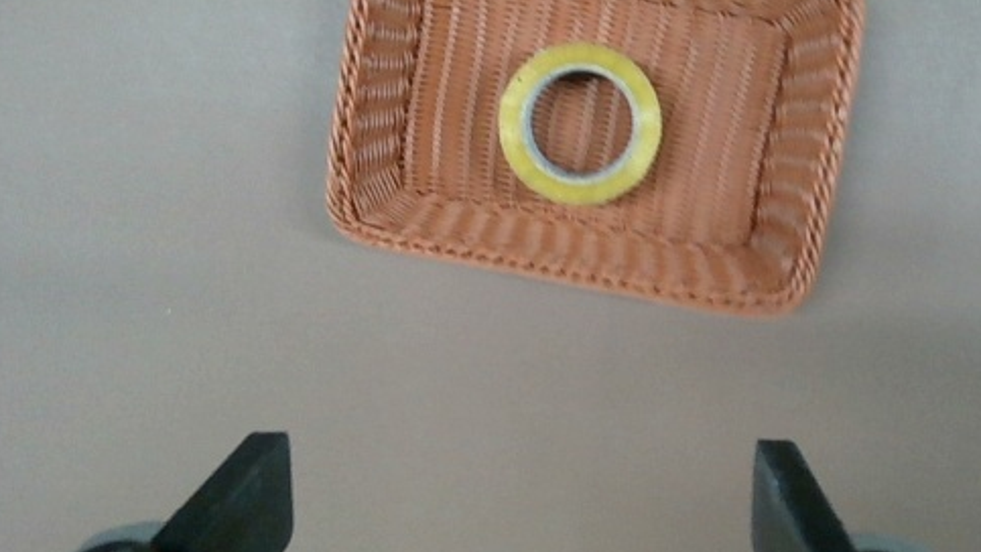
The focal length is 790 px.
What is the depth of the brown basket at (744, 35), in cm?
53.8
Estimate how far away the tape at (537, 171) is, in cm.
55.9
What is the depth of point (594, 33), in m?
0.589
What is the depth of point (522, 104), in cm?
56.1
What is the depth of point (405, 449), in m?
0.620
